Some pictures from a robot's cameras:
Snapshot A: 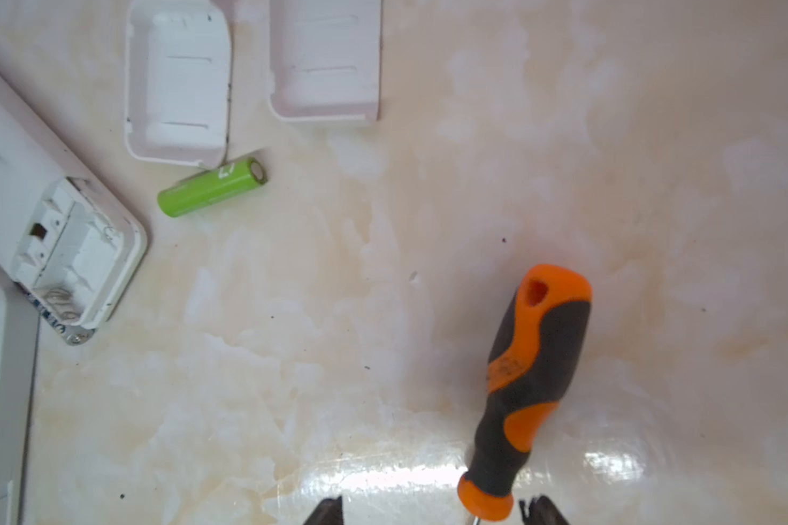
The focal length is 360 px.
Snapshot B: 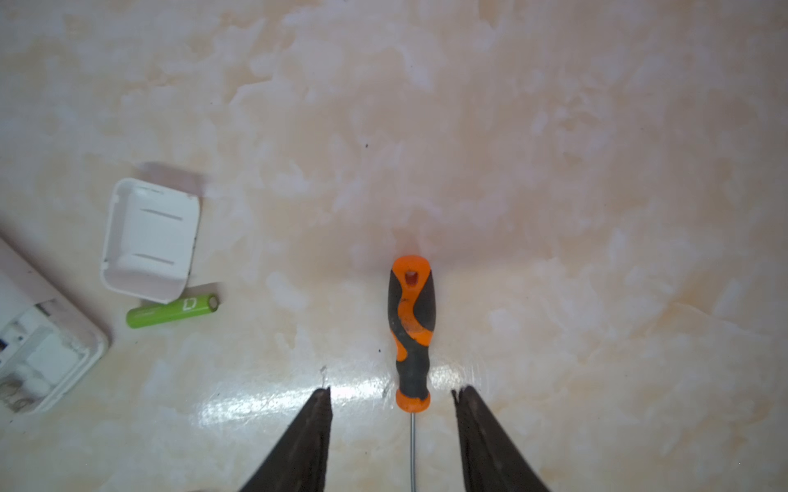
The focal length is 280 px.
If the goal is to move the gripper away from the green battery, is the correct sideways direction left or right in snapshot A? right
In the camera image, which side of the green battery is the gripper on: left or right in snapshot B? right
